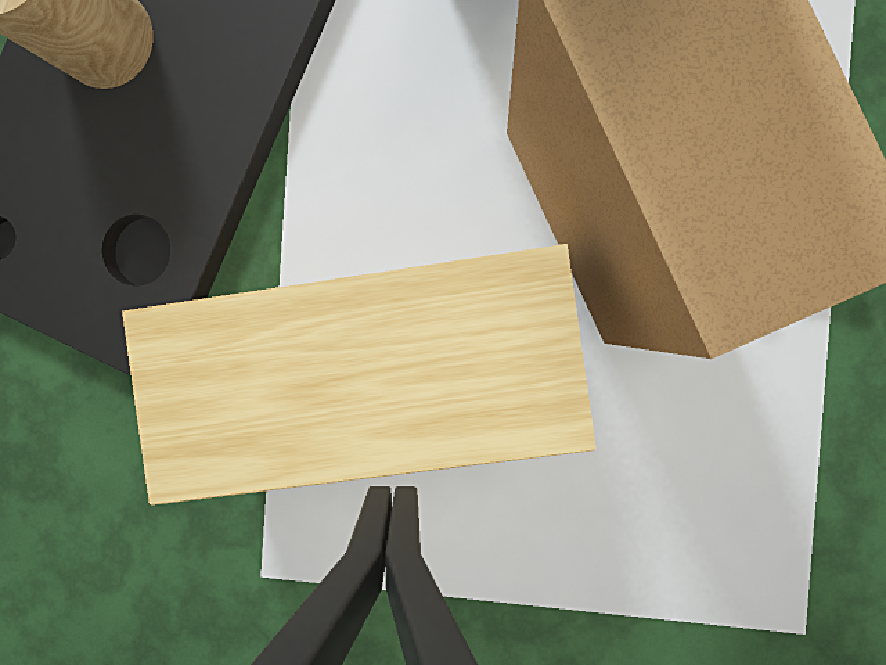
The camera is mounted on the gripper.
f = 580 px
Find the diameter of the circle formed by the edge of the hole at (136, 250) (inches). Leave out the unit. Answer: 1.3
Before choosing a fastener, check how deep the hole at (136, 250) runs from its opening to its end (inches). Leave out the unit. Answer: 0.4
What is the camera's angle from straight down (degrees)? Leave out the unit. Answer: 5
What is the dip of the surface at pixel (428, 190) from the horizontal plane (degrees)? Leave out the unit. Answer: 0
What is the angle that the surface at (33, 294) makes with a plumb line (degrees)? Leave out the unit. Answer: 90
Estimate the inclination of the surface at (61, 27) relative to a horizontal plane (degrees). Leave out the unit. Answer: 90
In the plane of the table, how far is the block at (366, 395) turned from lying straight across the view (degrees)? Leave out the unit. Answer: 8
